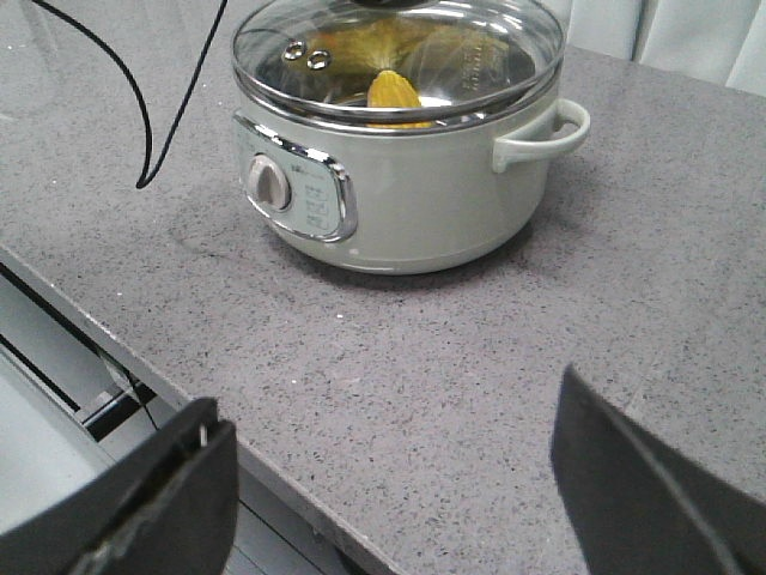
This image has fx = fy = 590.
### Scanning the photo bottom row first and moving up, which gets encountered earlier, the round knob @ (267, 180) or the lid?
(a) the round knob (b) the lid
a

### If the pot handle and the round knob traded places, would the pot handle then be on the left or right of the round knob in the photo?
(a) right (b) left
b

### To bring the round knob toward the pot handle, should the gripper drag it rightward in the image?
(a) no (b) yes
b

